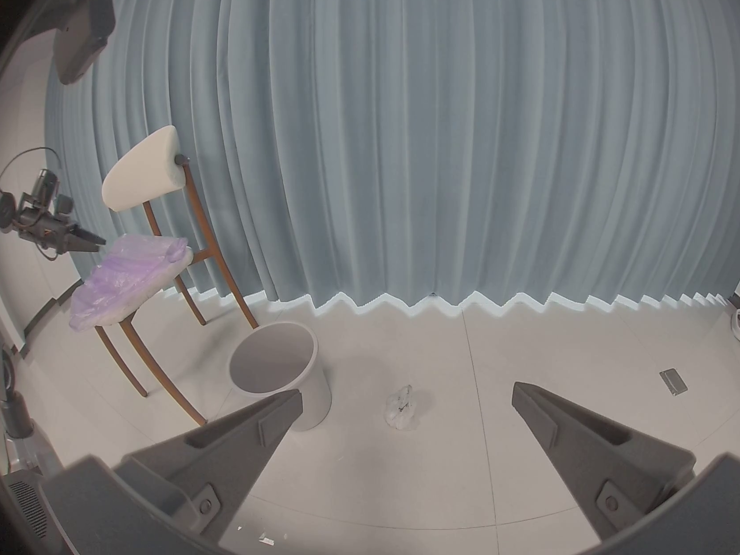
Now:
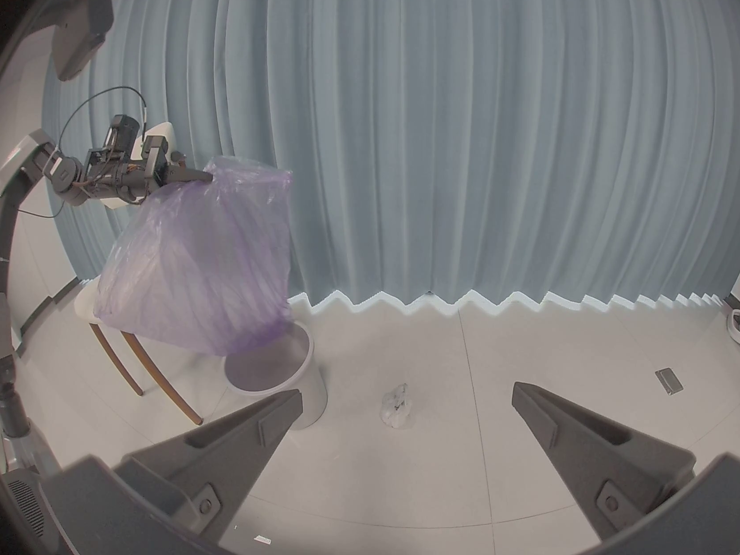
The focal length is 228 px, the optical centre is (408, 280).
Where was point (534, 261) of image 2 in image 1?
[537, 262]
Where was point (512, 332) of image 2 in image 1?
[516, 333]
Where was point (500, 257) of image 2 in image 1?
[504, 259]
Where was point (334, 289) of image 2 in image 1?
[338, 291]
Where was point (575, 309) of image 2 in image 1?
[579, 310]
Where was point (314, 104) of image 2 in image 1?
[317, 106]
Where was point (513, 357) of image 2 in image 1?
[517, 358]
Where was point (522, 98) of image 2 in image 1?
[524, 99]
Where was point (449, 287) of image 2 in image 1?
[453, 288]
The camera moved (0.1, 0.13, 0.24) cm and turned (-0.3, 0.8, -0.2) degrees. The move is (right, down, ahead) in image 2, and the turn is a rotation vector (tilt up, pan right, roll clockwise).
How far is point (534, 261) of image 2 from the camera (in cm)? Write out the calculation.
In image 1: (537, 262)
Lens distortion: too large to triangulate
Depth by eye ≈ 84.8 cm
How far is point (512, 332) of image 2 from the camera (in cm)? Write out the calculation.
In image 1: (516, 333)
Lens distortion: too large to triangulate
Depth by eye ≈ 80.4 cm
